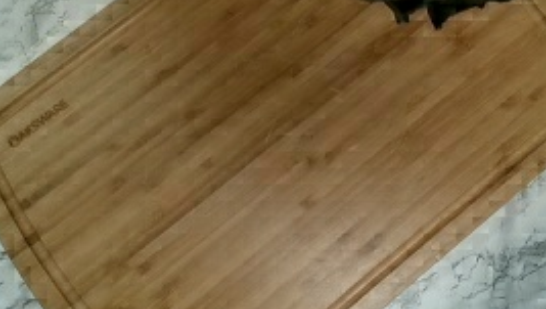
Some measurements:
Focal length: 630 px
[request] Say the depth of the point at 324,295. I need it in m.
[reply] Depth: 0.439m.
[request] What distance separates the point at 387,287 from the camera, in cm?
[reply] It's roughly 44.1cm from the lens.
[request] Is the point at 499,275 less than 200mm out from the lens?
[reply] no
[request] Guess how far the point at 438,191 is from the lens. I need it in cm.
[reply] About 44.1cm from the camera.
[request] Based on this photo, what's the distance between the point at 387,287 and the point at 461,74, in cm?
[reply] ~16.1cm
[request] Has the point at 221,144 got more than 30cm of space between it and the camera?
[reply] yes
